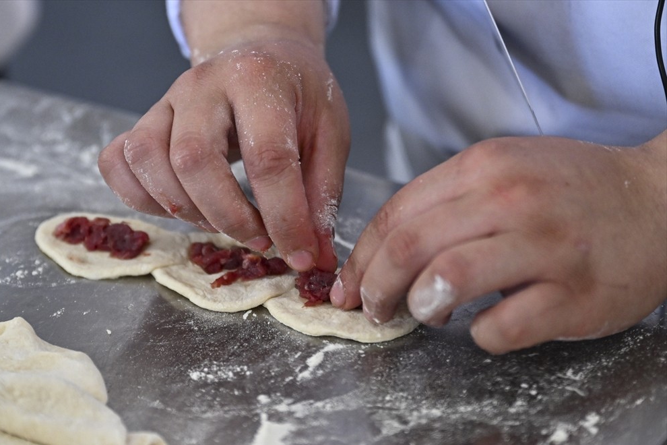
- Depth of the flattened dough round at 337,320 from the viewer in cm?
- Approx. 53.7 centimeters
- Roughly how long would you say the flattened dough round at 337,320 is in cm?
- Approx. 6.8 centimeters
